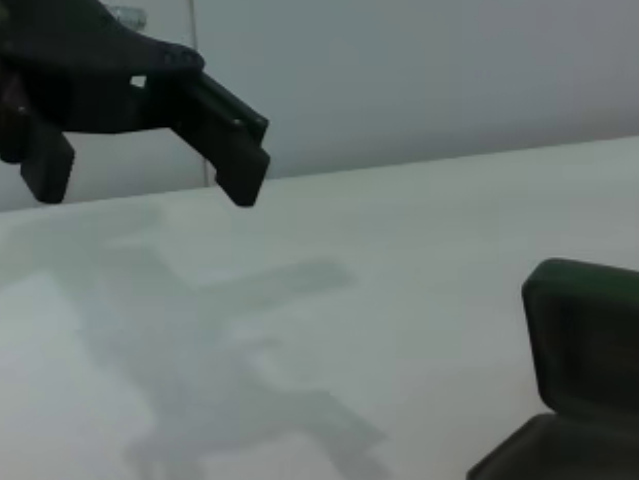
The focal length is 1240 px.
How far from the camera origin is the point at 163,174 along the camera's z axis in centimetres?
81.8

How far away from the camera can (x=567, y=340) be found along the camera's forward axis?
49.4 cm

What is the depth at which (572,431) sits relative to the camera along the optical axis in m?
0.496

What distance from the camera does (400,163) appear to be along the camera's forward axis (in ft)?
2.823

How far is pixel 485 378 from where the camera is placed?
1.843 feet

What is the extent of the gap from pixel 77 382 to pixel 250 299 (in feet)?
0.374

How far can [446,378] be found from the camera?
562 mm

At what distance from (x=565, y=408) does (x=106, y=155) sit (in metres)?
0.397

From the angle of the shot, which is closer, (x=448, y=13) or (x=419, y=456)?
(x=419, y=456)

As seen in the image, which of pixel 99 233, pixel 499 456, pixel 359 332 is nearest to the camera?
pixel 499 456

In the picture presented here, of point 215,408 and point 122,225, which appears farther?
point 122,225

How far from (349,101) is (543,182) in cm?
13.7

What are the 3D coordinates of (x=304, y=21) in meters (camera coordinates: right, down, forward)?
(-0.010, -0.142, 0.806)

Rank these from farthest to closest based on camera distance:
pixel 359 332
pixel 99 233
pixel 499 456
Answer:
pixel 99 233 → pixel 359 332 → pixel 499 456

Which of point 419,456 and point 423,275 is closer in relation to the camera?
point 419,456

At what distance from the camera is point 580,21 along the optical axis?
0.859 metres

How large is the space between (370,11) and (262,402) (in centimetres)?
35.4

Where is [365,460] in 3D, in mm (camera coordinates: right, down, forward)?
(18, 86, 501)

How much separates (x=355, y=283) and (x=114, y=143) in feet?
0.735

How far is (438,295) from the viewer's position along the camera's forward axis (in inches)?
25.36

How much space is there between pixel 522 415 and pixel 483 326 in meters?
0.085

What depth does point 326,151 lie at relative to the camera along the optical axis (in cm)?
84.5

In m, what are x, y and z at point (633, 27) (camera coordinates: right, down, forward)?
(0.213, -0.146, 0.871)
